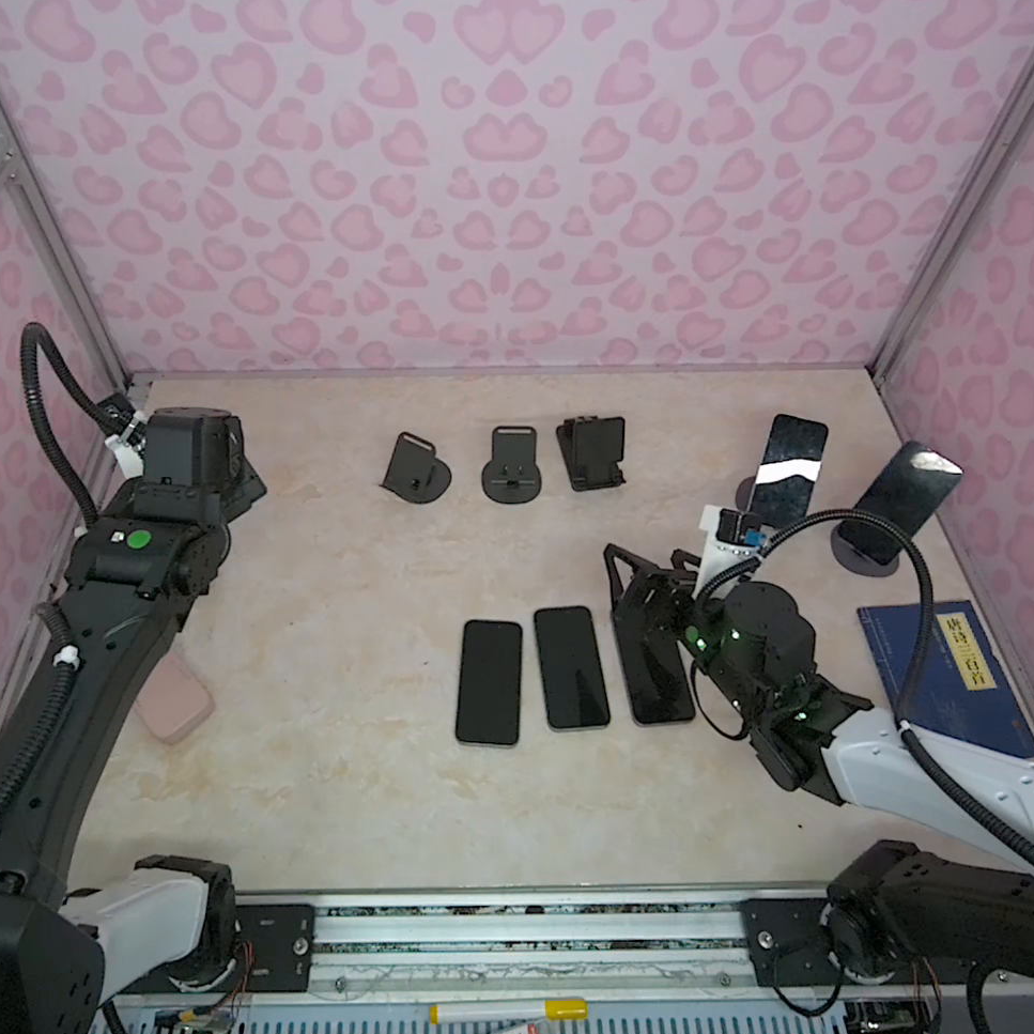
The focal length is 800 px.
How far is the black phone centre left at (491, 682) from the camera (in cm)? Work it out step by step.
True size ≈ 14.5 cm
Edge pixels: (491, 619), (491, 746)
Apparent size = 746 − 619 = 127 px
Distance = focal length × true size / apparent size = 800 × 14.5 / 127 = 91.3 cm
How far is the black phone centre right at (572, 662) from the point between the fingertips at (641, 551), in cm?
17.0
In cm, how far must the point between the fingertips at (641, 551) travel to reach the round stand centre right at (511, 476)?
24.8
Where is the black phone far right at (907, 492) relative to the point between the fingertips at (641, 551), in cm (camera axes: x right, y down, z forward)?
33.4, -5.7, 8.9
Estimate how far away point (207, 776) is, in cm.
85.5
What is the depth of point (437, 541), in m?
1.036
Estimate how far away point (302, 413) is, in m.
1.194
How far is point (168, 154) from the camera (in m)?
0.985
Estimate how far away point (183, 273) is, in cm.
111.8
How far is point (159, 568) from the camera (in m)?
0.520
